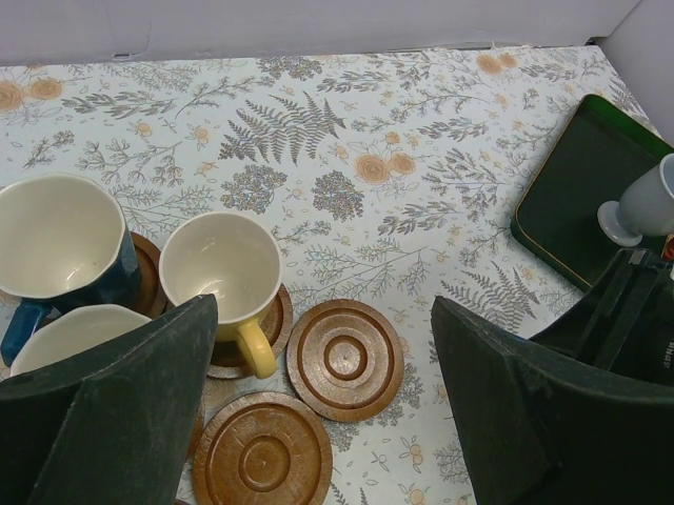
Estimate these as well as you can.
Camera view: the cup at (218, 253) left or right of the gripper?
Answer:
Left.
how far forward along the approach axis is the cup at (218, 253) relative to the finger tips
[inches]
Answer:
4.7 inches.
